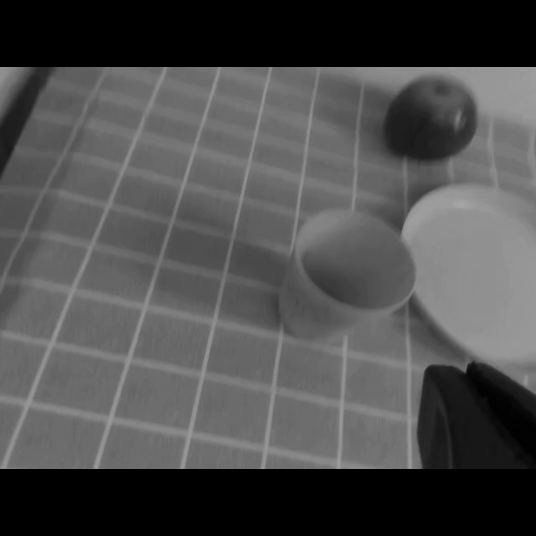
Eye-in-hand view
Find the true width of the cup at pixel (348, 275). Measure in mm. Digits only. 95
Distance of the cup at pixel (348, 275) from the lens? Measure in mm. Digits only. 377
